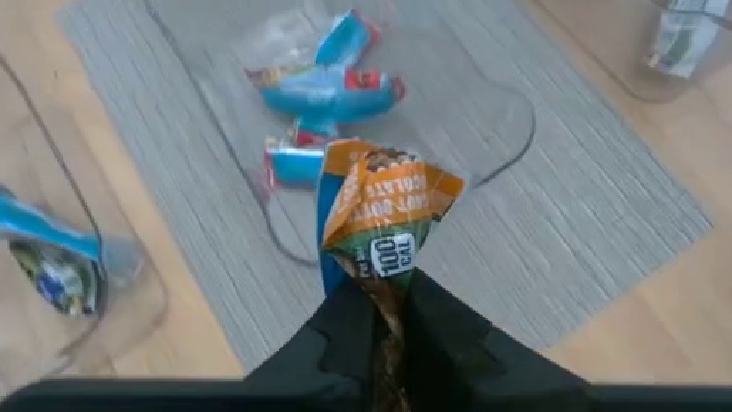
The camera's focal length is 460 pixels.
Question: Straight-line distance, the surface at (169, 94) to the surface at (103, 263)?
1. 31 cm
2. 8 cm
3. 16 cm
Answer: 3. 16 cm

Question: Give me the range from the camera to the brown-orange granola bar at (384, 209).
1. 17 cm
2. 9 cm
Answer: 2. 9 cm

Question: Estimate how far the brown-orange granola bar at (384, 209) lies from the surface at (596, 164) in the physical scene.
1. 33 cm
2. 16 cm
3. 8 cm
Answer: 1. 33 cm

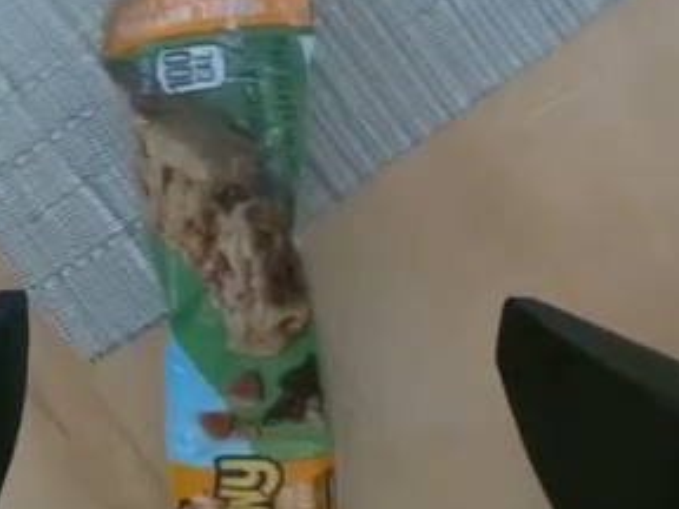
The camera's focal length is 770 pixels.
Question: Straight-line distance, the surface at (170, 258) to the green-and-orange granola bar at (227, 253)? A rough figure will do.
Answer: 1 cm

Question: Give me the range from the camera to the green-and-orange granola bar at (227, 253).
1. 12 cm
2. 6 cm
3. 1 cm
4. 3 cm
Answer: 1. 12 cm

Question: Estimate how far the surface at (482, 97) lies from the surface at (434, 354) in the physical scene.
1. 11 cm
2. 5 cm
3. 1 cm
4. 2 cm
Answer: 2. 5 cm

